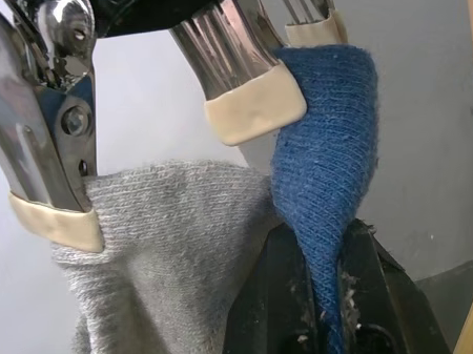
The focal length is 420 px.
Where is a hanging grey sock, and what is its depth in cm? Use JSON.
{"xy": [148, 271], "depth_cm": 8.2}
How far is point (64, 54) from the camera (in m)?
0.070
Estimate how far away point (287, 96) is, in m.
0.077
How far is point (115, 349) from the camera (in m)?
0.081
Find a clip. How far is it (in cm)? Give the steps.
Pixel: (248, 105)
Opposite edges: (211, 4), (265, 132)
Size in the image = sqrt((265 - 211)**2 + (132 - 4)**2) = 139 px
Actual size ~ 2.4 cm
Depth = focal length * actual size / size in the image = 420 * 2.4 / 139 = 7.3 cm
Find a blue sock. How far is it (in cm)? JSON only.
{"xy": [330, 134], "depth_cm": 7.8}
